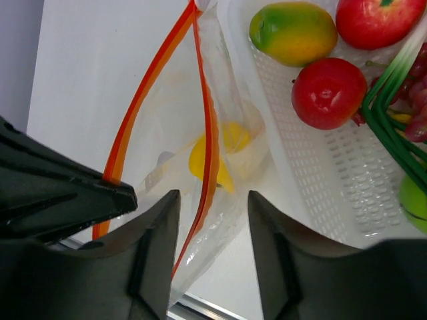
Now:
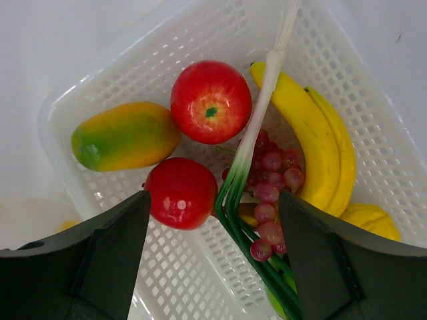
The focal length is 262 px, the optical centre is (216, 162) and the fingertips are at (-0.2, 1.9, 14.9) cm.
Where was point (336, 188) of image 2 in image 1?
out of view
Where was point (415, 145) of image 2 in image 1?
out of view
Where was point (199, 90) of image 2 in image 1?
out of view
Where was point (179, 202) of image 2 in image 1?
[332, 92]
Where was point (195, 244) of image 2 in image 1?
[319, 150]
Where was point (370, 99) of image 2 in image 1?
out of view
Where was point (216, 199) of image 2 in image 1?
[366, 95]
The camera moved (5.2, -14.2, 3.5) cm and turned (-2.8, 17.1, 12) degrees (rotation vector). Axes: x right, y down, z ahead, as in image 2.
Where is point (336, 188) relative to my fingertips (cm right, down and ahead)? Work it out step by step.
Same point in image 1: out of view, so can't triangulate
Depth: about 23.6 cm
Right of the camera = (x - centre x) * depth / focal length = (336 - 216) * 23.6 / 262 = 10.8 cm
Down from the camera = (y - centre y) * depth / focal length = (188 - 162) * 23.6 / 262 = 2.3 cm
From the fingertips = (right, down, depth) - fingertips = (10.8, 2.3, 23.6) - (-0.2, 1.9, 14.9) = (11.0, 0.4, 8.7) cm
If I closed now, would that point be between the fingertips? no
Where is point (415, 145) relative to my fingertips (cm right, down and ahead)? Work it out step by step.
Same point in image 1: out of view, so can't triangulate
Depth: about 18.9 cm
Right of the camera: about 14.6 cm
Down from the camera: about -1.3 cm
From the fingertips = (right, down, depth) - fingertips = (14.6, -1.3, 18.9) - (-0.2, 1.9, 14.9) = (14.8, -3.2, 4.0) cm
If I closed now, would that point be between the fingertips? no
